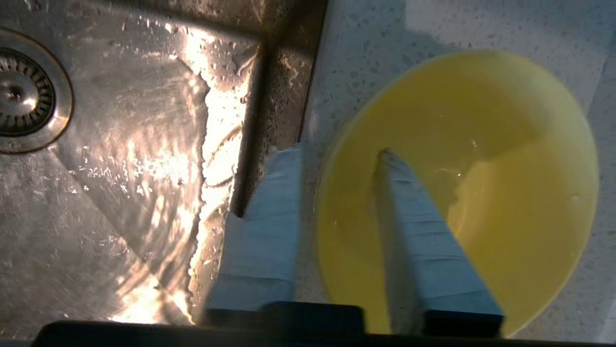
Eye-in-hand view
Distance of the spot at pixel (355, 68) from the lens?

Around 14.2 cm.

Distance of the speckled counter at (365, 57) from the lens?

Around 14.3 cm.

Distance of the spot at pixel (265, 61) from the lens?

Around 33.4 cm.

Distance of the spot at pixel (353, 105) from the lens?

Around 14.4 cm.

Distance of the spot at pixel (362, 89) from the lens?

Around 14.4 cm.

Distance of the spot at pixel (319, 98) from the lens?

Around 14.1 cm.

